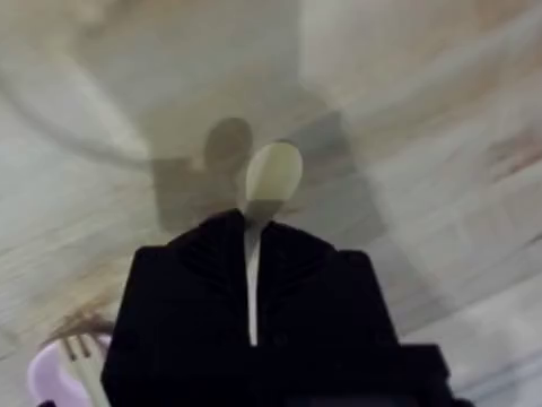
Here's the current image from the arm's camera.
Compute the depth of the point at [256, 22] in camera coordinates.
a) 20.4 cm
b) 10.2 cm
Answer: a
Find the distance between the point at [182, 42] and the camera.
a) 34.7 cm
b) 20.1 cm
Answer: b
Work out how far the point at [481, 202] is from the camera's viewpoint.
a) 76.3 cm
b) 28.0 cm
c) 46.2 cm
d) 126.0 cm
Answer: b
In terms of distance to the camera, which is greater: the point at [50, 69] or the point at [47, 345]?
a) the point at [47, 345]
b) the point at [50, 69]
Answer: a
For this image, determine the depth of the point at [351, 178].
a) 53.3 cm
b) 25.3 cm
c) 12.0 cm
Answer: b
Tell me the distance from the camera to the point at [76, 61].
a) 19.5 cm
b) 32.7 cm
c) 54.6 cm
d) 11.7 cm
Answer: a
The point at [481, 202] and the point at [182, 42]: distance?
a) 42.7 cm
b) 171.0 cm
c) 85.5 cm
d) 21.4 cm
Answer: d
